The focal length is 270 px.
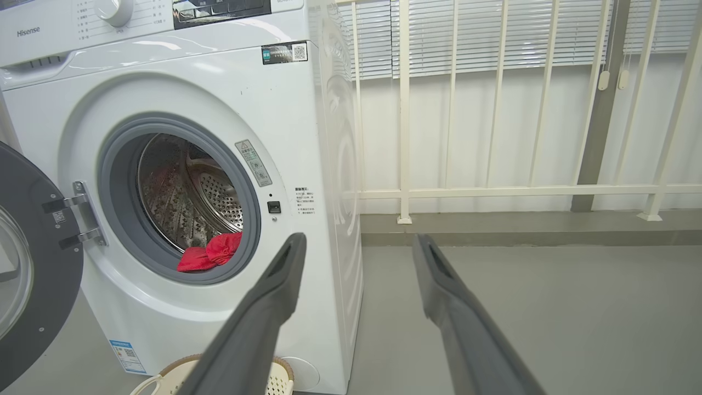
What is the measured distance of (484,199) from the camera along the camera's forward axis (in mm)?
1276

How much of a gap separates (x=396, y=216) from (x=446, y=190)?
261 millimetres

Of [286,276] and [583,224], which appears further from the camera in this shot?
[583,224]

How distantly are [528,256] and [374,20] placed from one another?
1115 millimetres

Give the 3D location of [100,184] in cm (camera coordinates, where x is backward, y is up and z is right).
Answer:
(-49.3, 2.2, -47.2)

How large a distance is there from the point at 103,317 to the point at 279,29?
724 mm

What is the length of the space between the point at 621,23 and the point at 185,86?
1.453 meters

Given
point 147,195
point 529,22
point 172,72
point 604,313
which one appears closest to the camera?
point 172,72

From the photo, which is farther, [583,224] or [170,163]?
[583,224]

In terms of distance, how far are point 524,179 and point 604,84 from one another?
0.468 m

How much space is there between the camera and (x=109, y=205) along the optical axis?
1.663 ft

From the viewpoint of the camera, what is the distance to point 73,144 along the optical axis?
1.553ft

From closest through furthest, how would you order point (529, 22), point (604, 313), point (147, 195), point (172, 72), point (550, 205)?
point (172, 72)
point (147, 195)
point (604, 313)
point (529, 22)
point (550, 205)

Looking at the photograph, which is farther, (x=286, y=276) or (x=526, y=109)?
(x=526, y=109)

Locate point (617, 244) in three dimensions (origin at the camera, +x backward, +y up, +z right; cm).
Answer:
(-103.6, -19.7, 108.4)

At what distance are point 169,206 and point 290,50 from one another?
55.2 centimetres

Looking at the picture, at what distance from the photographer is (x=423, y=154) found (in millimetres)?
1222

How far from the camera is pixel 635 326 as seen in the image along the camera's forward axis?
0.662 meters

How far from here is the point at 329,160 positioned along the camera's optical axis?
1.461ft

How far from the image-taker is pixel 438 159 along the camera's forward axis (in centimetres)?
122.0

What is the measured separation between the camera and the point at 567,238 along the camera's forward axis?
3.512ft

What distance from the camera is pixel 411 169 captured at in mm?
1246

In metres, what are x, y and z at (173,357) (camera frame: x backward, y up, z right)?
(-0.591, -0.369, -0.399)
